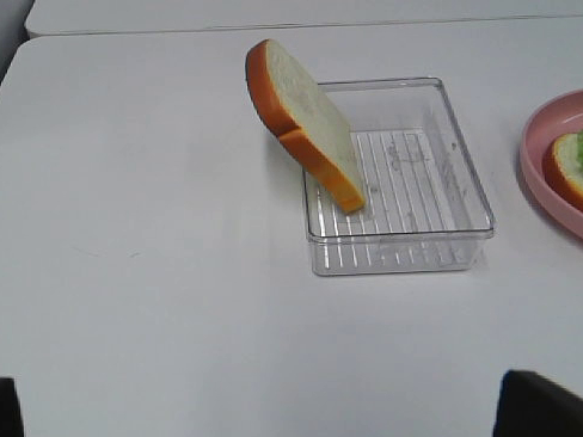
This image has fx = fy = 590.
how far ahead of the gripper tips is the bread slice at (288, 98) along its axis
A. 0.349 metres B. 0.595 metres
A. 0.349 metres
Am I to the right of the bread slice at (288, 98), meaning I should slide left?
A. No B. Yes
A. No
